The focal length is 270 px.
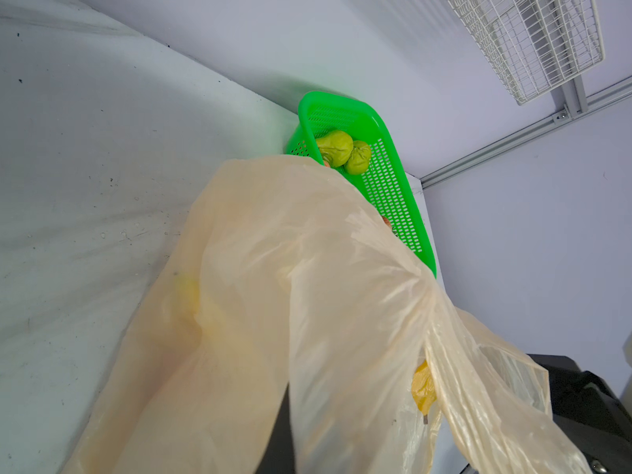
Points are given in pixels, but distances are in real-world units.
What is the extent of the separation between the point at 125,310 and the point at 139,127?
8.24 inches

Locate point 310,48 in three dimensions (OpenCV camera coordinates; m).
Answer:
(-0.009, -0.293, 0.440)

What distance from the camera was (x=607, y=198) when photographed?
2.038ft

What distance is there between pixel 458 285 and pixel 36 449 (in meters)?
0.901

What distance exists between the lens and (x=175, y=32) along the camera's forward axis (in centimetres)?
38.8

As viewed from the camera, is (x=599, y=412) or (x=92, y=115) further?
(x=92, y=115)

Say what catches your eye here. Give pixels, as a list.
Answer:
- bag (305, 287)

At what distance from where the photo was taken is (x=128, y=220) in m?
0.294

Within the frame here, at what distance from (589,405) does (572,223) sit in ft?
1.939

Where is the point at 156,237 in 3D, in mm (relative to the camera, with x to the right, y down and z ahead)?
(-188, 1, 308)

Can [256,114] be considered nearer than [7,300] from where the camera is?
No

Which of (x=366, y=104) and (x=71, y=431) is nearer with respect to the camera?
(x=71, y=431)

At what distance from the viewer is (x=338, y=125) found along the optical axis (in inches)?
21.34

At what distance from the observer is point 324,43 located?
436 mm

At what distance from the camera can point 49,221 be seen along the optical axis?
0.248m

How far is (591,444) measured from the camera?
19.8cm

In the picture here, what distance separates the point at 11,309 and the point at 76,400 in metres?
0.092

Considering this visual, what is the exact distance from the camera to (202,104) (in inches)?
15.71
